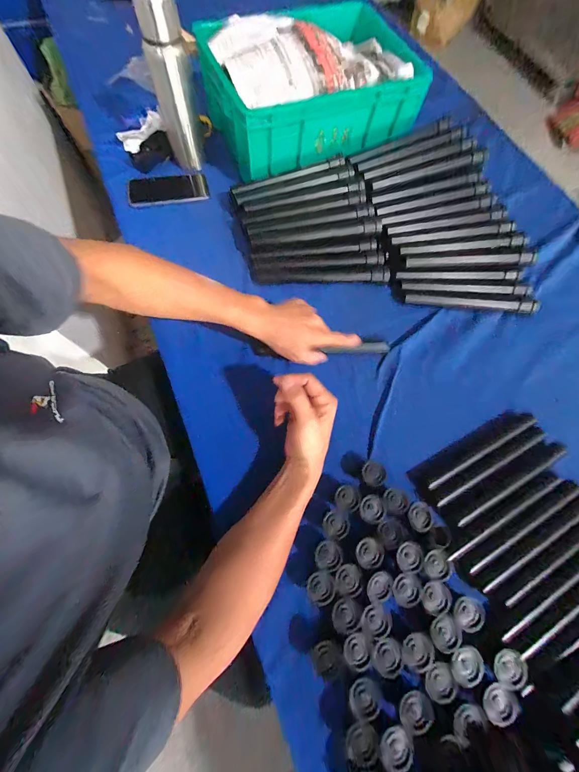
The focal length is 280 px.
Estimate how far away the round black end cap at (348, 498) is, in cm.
40.1
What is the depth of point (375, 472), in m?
0.404
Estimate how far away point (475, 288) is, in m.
0.531
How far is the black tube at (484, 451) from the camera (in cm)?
44.2
